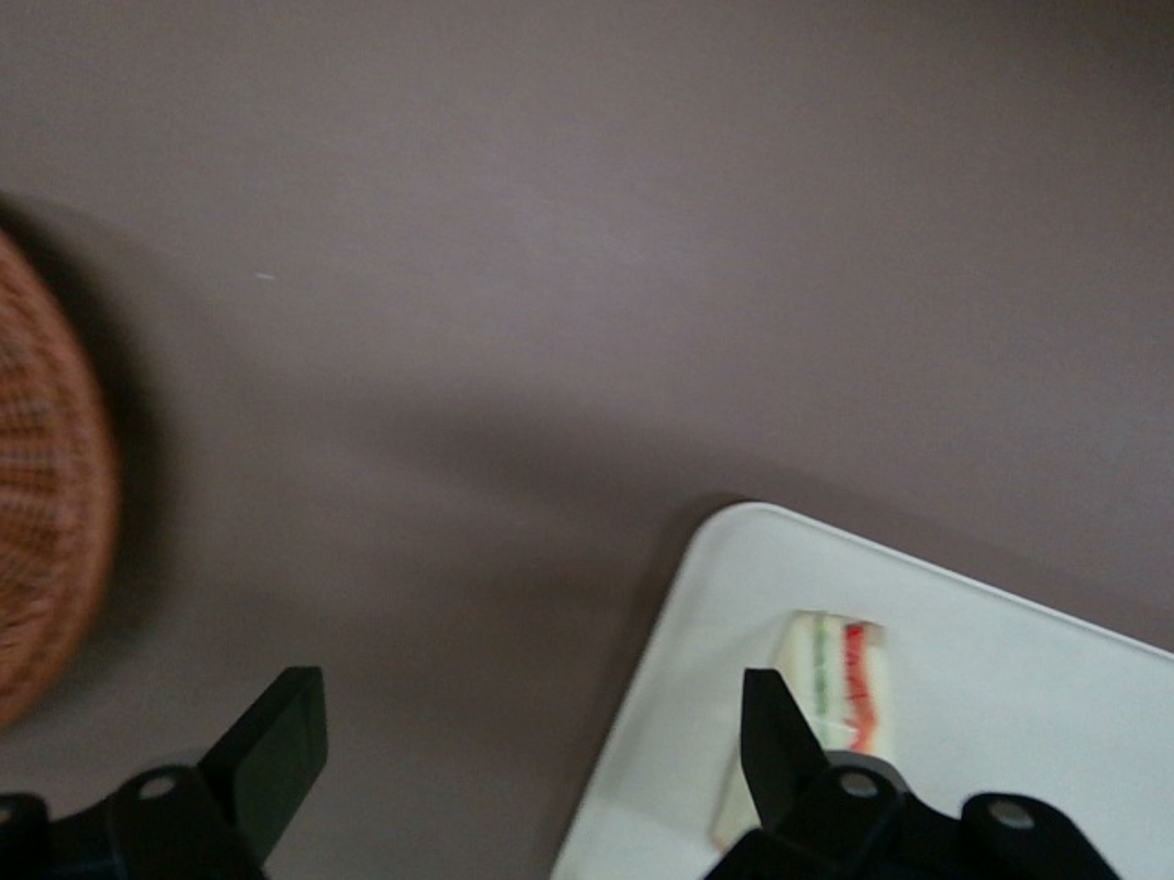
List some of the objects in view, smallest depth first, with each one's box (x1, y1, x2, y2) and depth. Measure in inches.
1. brown wicker basket: [0, 235, 117, 726]; 13.2 in
2. white tray: [552, 504, 1174, 880]; 15.4 in

